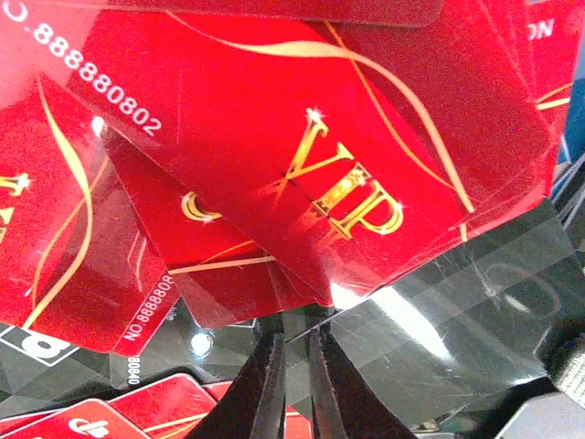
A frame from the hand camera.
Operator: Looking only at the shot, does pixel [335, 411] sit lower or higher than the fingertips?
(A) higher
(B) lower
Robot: B
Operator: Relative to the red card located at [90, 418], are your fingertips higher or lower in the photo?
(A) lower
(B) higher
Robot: B
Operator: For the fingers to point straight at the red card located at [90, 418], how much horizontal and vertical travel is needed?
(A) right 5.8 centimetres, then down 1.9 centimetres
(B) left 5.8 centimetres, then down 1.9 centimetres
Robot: B
